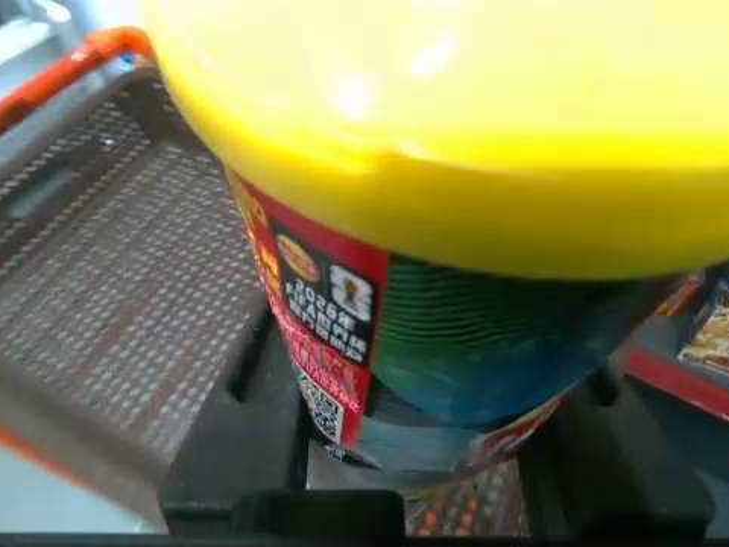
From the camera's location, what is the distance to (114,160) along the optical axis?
533 mm

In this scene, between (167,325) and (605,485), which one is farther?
(167,325)

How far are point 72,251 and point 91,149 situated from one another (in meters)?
0.109

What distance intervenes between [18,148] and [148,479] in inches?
12.60

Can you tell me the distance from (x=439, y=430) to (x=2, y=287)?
0.505m

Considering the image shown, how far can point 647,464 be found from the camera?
0.254 feet

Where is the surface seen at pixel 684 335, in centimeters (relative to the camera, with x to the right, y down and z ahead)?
(41.8, 8.1, 66.5)

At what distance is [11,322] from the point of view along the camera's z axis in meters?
0.430

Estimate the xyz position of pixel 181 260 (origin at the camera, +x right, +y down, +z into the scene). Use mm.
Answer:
(-170, -12, 471)

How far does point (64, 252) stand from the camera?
18.70 inches

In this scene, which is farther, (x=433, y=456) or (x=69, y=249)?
(x=69, y=249)

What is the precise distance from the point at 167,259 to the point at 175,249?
1.2 cm

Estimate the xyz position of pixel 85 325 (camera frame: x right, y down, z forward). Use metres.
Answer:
(-0.239, 0.045, 0.432)

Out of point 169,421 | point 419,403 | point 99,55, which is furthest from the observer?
point 99,55

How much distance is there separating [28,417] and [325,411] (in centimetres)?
37.2

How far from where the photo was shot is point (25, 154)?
0.458 m

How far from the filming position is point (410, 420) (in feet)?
0.220

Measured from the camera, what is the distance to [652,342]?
67.9 cm

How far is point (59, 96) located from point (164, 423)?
0.335 meters

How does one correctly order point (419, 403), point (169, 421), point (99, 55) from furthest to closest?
point (99, 55) > point (169, 421) > point (419, 403)

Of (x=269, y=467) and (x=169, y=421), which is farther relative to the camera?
(x=169, y=421)

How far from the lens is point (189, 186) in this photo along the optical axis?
0.521 m

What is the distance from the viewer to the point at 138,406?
0.389 meters
